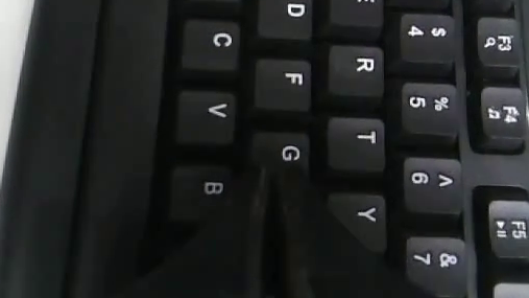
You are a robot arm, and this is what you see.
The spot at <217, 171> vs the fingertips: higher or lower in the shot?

Higher.

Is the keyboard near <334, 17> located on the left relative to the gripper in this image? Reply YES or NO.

NO.

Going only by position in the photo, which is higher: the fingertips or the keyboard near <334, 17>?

The keyboard near <334, 17>.

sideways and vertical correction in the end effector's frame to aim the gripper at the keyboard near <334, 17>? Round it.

Right by 2 cm and up by 4 cm.

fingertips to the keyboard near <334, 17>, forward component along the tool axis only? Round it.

Approximately 3 cm.

